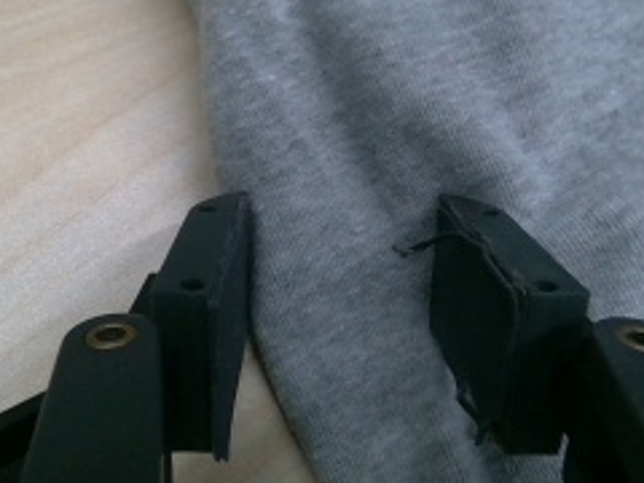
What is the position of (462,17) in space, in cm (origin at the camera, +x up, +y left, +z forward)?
(4.1, -2.6, 10.6)

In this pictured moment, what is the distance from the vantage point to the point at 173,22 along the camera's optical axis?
13.7cm

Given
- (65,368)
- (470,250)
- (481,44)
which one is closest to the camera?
(65,368)

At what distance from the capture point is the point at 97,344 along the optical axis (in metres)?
0.068

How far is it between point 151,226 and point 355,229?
43 millimetres

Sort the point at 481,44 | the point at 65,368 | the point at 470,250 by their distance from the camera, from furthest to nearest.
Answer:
the point at 481,44, the point at 470,250, the point at 65,368

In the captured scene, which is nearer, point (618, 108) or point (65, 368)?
point (65, 368)

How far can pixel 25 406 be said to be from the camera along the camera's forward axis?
0.222 ft

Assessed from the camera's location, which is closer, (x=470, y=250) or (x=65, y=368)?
(x=65, y=368)

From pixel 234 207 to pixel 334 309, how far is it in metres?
0.022

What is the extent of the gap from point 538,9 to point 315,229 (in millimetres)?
63

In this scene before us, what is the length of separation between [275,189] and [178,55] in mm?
57

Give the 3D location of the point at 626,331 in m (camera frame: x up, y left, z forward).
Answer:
(-0.011, -0.037, 0.072)

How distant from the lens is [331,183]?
97 mm

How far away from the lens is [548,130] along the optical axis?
105mm

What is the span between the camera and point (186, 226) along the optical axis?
3.35 inches

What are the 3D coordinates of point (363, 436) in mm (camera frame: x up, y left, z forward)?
(-29, -6, 88)

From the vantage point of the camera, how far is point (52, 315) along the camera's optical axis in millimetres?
103

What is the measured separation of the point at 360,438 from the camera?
0.088 m

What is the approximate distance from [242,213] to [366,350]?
29 mm

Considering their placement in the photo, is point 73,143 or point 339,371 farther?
point 73,143

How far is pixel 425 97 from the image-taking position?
97 millimetres

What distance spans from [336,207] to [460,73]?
1.26 inches
